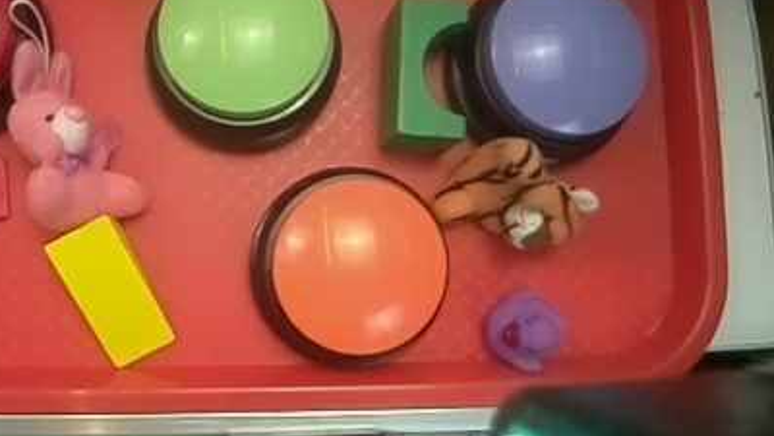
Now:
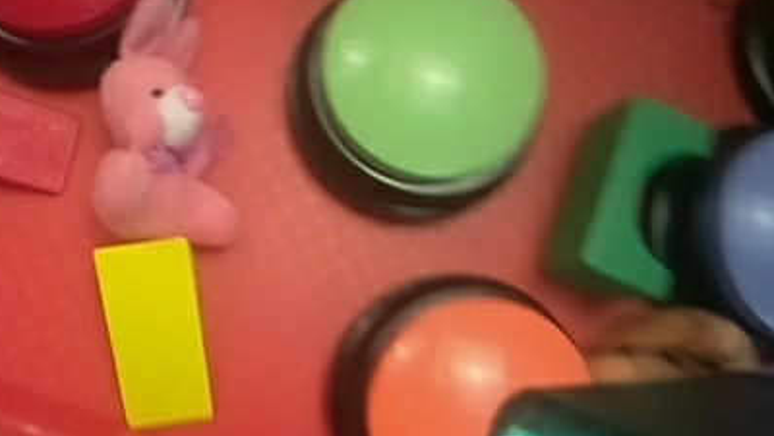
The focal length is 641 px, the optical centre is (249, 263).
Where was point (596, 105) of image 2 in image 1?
[389, 10]
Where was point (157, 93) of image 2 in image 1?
[49, 118]
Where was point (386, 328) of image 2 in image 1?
[275, 230]
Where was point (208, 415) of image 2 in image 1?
[171, 339]
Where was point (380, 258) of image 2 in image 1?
[260, 182]
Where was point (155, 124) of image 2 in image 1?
[55, 141]
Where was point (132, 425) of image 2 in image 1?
[119, 365]
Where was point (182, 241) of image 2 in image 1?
[106, 218]
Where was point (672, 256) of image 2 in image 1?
[468, 106]
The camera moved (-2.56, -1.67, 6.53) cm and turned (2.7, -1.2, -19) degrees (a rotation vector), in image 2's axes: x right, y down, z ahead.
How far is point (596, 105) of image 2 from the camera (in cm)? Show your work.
Same point in image 1: (389, 10)
Lens distortion: too large to triangulate
Depth by eye ≈ 23.2 cm
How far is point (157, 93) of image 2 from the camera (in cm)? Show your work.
Same point in image 1: (49, 118)
Lens distortion: small
With the camera's turn undone = (49, 118) rotated by (-2.7, 1.2, 19) degrees = (118, 96)
Disparity in x = 118 - 157 = -39 px
Pixels from centre = 118 - 249 = -131 px
Depth = (focal length × move right - pixels from centre × move ahead) / disparity = (641 × (-2.56) - (-131) × 6.53) / (-39) = (-1640.96 - (-855.43)) / (-39) = -785.53 / (-39) = 20.1 cm
